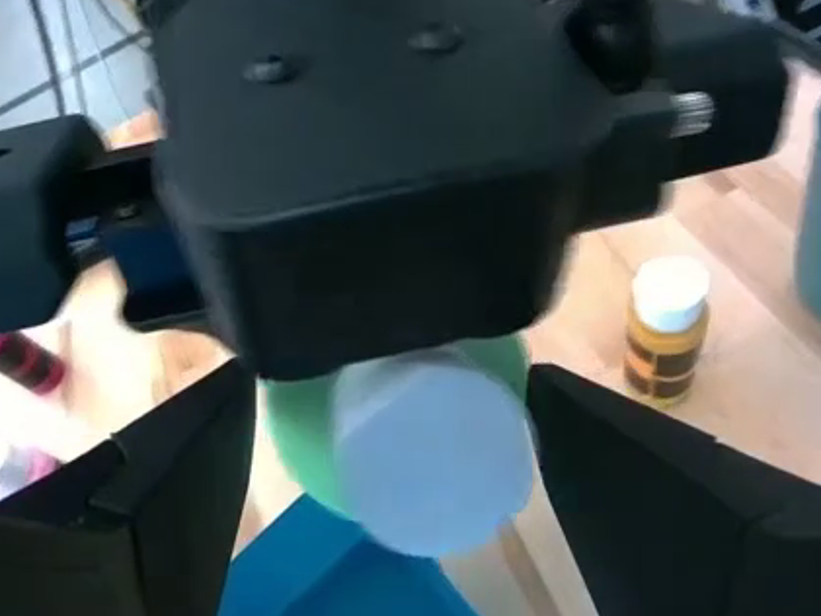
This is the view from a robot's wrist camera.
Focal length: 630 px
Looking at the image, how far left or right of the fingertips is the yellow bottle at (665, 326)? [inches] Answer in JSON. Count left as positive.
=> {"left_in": -5.2}
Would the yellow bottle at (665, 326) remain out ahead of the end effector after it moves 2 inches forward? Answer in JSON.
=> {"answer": true}
